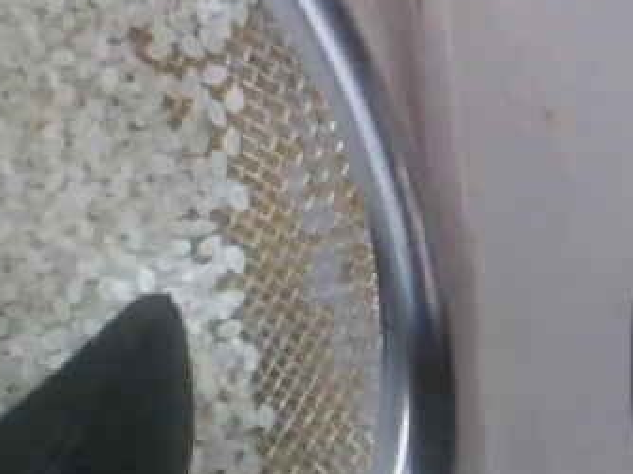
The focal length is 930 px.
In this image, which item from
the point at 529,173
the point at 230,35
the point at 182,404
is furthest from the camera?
the point at 529,173

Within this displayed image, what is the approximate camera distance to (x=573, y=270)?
164 mm

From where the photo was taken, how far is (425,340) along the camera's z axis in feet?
0.428

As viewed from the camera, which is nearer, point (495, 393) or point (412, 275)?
point (412, 275)

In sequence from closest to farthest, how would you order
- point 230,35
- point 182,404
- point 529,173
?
point 182,404 → point 230,35 → point 529,173

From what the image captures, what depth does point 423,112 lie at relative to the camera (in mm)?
157

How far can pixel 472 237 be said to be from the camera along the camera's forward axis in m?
0.166

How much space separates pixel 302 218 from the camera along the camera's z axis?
147mm

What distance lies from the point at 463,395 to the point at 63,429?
9.4cm

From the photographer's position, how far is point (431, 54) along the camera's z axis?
15.4 cm

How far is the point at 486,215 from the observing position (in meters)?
0.165

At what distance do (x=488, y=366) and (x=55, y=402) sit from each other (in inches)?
3.64

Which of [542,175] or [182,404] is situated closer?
[182,404]

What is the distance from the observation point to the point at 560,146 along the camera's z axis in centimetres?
16.0

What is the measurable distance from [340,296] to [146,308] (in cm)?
3.9

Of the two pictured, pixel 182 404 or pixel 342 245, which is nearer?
pixel 182 404

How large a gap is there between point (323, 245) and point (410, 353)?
2.5 cm

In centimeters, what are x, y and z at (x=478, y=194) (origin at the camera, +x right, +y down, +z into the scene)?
(2.9, -0.7, 16.5)

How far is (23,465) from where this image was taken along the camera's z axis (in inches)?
3.37

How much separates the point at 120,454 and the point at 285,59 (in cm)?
6.6

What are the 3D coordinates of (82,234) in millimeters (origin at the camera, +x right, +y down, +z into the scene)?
(-36, -1, 148)

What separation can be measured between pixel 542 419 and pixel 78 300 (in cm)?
8.3

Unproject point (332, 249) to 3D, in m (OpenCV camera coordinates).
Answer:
(0.003, 0.002, 0.146)
